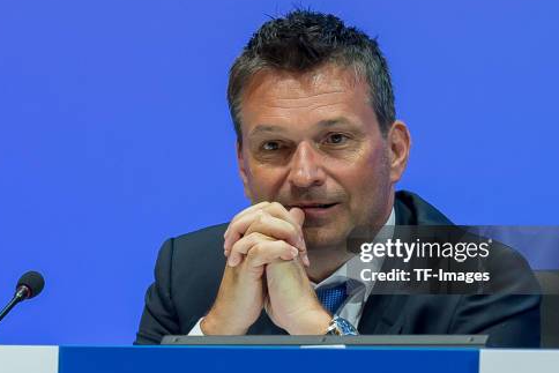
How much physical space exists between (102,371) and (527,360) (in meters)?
0.56

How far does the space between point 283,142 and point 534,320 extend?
0.98 m

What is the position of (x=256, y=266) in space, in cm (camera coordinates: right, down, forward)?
(-4, 16, 450)

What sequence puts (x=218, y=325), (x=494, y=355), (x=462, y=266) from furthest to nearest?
(x=218, y=325) > (x=462, y=266) > (x=494, y=355)

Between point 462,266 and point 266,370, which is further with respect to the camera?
point 462,266

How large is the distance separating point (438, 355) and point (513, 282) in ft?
4.61

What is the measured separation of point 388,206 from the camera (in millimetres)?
5367

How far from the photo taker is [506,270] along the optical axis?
13.2ft

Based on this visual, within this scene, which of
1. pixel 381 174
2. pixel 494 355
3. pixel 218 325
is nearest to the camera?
pixel 494 355

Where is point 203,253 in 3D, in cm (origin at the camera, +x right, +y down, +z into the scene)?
(-19, 16, 565)

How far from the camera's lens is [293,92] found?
16.9 feet

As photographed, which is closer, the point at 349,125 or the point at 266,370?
the point at 266,370

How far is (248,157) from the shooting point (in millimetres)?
5254

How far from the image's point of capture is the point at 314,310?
4344mm

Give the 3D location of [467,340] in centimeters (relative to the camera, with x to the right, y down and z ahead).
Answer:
(24, 20, 293)

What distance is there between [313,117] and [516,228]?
1.37 meters

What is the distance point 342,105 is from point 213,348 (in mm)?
2300

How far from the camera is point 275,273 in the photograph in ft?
14.7

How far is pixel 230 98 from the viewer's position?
5.49 m

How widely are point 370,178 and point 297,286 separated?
80 centimetres

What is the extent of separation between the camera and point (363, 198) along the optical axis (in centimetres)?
513

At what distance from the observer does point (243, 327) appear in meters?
4.48
